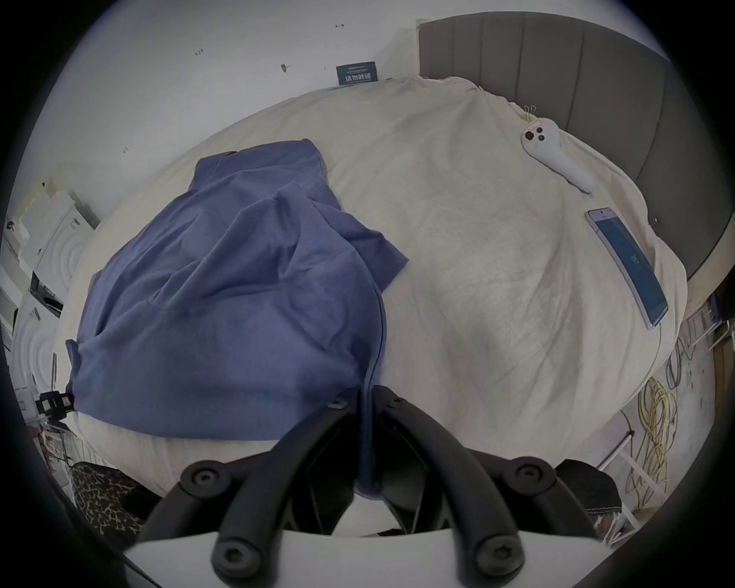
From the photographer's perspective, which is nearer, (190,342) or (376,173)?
(190,342)

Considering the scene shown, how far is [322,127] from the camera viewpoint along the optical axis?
29.2 centimetres

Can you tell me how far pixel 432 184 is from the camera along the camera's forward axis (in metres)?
0.180

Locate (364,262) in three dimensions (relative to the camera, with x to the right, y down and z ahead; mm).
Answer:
(-2, -22, 146)

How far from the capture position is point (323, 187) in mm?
193

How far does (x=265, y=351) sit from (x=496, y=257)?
0.175m

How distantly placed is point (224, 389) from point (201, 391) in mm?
25

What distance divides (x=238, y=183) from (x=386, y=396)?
0.939ft

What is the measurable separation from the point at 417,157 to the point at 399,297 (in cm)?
16.9

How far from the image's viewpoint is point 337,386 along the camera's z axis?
0.384 feet

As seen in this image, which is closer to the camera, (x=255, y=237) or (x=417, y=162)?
(x=255, y=237)

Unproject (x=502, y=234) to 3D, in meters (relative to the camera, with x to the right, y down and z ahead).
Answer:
(0.106, -0.048, 0.146)

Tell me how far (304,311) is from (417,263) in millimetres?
83

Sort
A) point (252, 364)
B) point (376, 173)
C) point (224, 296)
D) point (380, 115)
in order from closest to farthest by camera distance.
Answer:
point (252, 364) < point (224, 296) < point (376, 173) < point (380, 115)

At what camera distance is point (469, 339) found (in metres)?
0.117

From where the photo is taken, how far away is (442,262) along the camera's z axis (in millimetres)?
141

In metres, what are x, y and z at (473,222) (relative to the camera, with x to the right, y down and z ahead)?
(0.084, -0.057, 0.154)

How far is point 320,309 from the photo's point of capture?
139mm

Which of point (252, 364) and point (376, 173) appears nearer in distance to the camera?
point (252, 364)

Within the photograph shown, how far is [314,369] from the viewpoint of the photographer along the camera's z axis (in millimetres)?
124

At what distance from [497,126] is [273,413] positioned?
451 mm

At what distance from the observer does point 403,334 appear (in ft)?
0.406

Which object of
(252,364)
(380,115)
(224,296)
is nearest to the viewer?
(252,364)
